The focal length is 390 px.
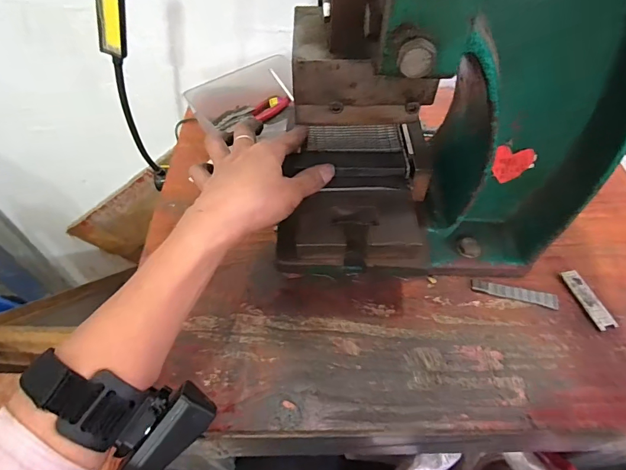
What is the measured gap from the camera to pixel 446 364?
0.361 meters

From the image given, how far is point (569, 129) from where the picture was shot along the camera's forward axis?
13.34 inches

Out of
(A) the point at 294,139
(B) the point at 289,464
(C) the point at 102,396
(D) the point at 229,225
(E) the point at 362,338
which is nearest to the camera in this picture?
(C) the point at 102,396

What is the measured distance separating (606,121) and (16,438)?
1.447 feet

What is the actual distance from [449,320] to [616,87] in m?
0.234

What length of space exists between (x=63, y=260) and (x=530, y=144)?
1.143m

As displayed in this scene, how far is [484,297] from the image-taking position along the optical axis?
40.4cm

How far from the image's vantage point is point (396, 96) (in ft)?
0.931

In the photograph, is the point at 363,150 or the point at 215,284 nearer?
the point at 363,150

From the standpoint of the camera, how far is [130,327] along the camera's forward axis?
8.89 inches

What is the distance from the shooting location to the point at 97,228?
35.83 inches

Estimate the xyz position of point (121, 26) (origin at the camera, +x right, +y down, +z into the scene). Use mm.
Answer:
(-171, -186, 352)

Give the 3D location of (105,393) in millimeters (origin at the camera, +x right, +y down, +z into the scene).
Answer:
(-112, 86, 213)

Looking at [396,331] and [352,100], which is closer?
[352,100]

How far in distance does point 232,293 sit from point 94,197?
602 mm

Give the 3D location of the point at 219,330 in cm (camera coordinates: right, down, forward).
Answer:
(-9.1, 9.3, 38.2)

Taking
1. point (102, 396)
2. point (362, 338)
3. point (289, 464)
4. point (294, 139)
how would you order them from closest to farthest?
point (102, 396) → point (294, 139) → point (362, 338) → point (289, 464)

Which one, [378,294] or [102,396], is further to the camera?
[378,294]

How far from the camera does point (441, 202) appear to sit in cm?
37.2

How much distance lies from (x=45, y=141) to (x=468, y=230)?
29.94 inches

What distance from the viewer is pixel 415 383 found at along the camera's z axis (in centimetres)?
35.0

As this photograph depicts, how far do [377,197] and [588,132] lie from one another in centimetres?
18.5

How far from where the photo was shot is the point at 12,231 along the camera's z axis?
0.922 metres
